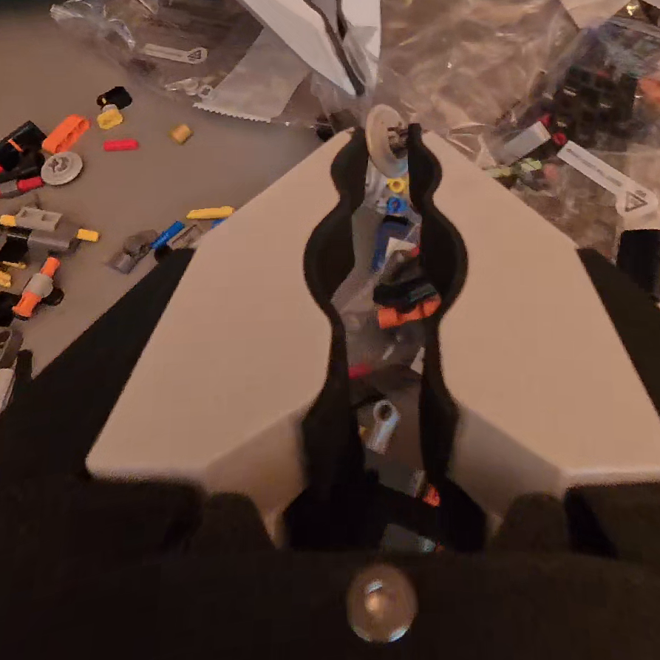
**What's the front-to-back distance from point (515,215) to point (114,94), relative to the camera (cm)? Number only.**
19.4

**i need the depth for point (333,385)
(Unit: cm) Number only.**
7.6

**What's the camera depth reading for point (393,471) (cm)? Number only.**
19.5

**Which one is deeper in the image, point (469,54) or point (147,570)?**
point (469,54)

